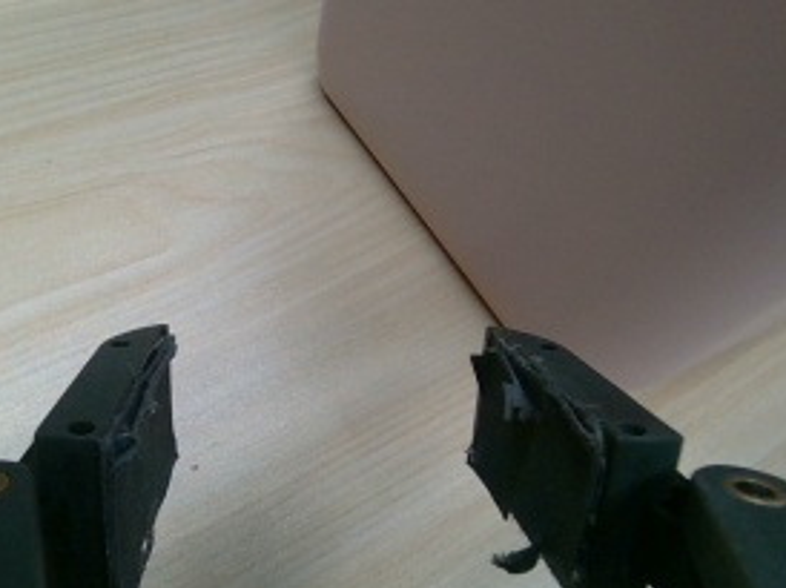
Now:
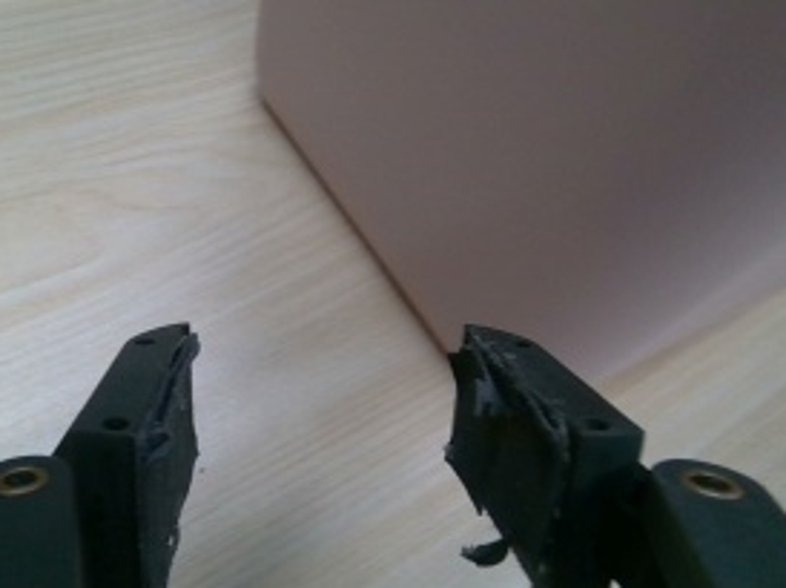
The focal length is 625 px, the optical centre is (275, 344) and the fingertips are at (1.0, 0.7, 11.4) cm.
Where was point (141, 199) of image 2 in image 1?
[208, 191]
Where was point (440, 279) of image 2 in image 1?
[512, 268]
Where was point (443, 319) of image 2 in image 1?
[511, 312]
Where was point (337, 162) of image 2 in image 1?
[403, 151]
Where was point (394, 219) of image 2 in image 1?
[464, 208]
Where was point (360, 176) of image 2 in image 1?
[427, 165]
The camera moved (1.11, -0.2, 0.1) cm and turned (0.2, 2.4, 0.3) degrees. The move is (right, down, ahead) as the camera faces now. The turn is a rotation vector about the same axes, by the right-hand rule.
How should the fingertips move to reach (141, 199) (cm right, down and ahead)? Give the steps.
In image 1: (208, 191)
Lens distortion: small
With the camera's turn undone = (208, 191) rotated by (-0.2, -2.4, -0.3) degrees = (181, 193)
Parallax in x = 181 - 141 = 40 px
Pixels from centre = 181 - 275 = -94 px
Depth = (focal length * move right - pixels from centre * move ahead) / parallax = (625 * 1.11 - (-94) * 0.1) / 40 = (693.75 - (-9.4)) / 40 = 703.15 / 40 = 17.6 cm
Right of the camera = (x - centre x) * depth / focal length = (141 - 275) * 17.6 / 625 = -3.8 cm
Down from the camera = (y - centre y) * depth / focal length = (199 - 344) * 17.6 / 625 = -4.1 cm
Offset = (right, down, depth) - fingertips = (-3.8, -4.1, 17.6) - (1.0, 0.7, 11.4) = (-4.8, -4.8, 6.2) cm
Between the fingers? no
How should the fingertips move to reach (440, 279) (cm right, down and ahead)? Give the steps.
In image 1: (512, 268)
Lens distortion: small
With the camera's turn undone = (512, 268) rotated by (-0.2, -2.4, -0.3) degrees = (482, 270)
Parallax in x = 482 - 440 = 42 px
Pixels from centre = 482 - 275 = 207 px
Depth = (focal length * move right - pixels from centre * move ahead) / parallax = (625 * 1.11 - 207 * 0.1) / 42 = (693.75 - 20.7) / 42 = 673.05 / 42 = 16.0 cm
Right of the camera = (x - centre x) * depth / focal length = (440 - 275) * 16.0 / 625 = 4.2 cm
Down from the camera = (y - centre y) * depth / focal length = (279 - 344) * 16.0 / 625 = -1.7 cm
Offset = (right, down, depth) - fingertips = (4.2, -1.7, 16.0) - (1.0, 0.7, 11.4) = (3.2, -2.4, 4.6) cm
Between the fingers? no
